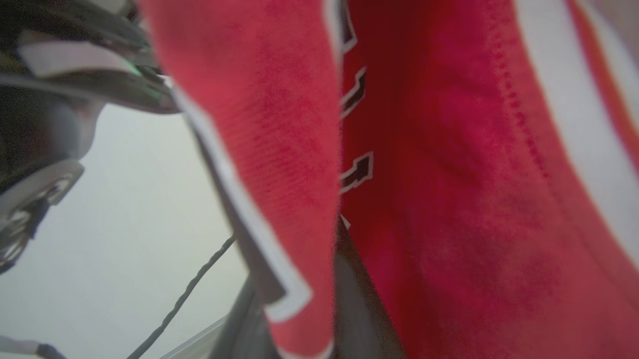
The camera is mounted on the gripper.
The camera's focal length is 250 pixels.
What's the camera depth reading for pixel (55, 251)?
=> Around 39.6 centimetres.
What's the camera depth reading for pixel (52, 225)?
=> Around 39.6 centimetres.
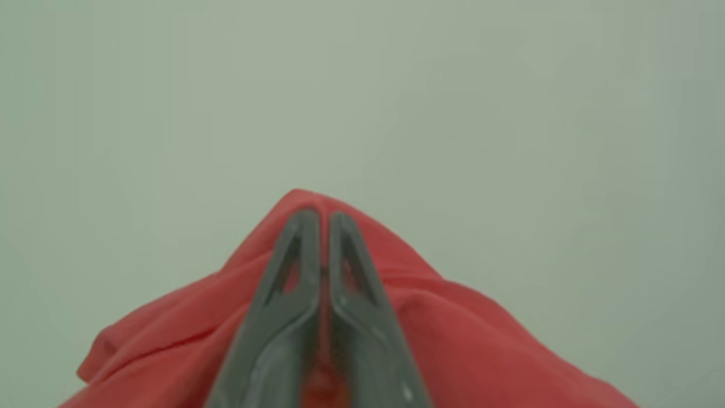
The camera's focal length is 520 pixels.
What's the camera depth reading for pixel (352, 137)?
=> Around 67.6 centimetres.
What's the camera depth reading for pixel (656, 287)?
=> Around 80.6 centimetres.
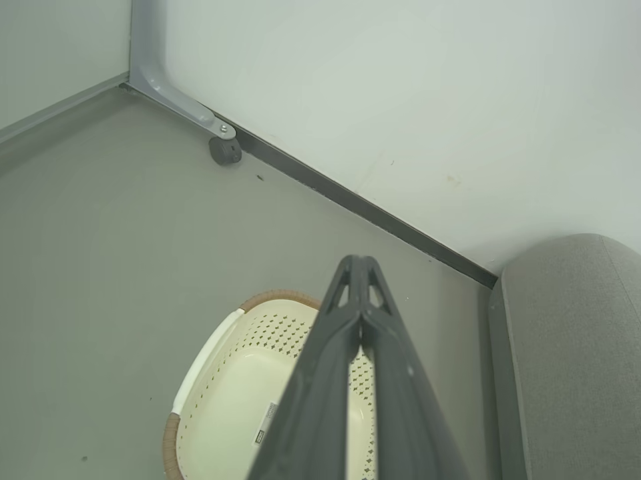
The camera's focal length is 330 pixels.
What's the camera depth reading for pixel (600, 313)?
=> Around 49.4 centimetres.
What's the camera depth reading for pixel (201, 127)?
=> Around 71.1 centimetres.
